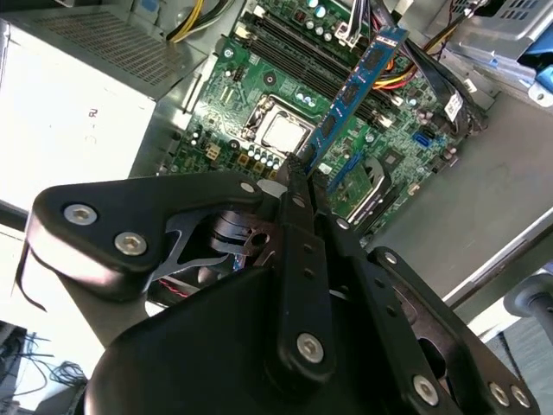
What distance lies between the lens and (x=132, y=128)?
19.4 cm

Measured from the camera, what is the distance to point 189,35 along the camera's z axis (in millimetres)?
305

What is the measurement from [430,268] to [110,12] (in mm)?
343

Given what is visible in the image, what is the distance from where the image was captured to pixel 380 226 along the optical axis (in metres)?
0.40

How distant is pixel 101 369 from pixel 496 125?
1.177 feet

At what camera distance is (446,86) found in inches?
9.58

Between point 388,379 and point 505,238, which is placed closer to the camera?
point 388,379

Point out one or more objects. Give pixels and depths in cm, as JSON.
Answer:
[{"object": "ram", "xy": [356, 85], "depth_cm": 15.2}]

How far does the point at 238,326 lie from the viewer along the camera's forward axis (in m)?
0.07

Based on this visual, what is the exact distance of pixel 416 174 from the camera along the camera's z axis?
0.36 m

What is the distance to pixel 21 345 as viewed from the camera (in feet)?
5.81

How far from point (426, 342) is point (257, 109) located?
0.888ft

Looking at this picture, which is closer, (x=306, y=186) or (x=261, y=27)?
(x=306, y=186)

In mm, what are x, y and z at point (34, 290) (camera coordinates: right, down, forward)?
(-53, 19, 75)

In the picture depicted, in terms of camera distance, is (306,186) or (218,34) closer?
(306,186)

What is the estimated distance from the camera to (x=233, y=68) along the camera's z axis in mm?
310

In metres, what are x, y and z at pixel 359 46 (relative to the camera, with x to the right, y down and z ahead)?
(0.070, -0.132, 0.281)

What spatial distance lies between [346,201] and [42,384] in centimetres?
235.5
